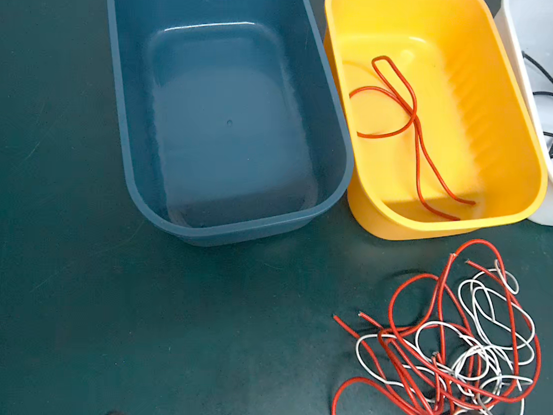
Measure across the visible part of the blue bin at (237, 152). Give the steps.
Real span ≈ 16.3 cm
Edge pixels: (117, 106), (333, 81)
Span in the image = √((333 − 117)² + (106 − 81)²) = 217 px
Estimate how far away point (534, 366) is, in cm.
29.4
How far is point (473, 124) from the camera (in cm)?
33.9
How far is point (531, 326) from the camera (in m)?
0.303
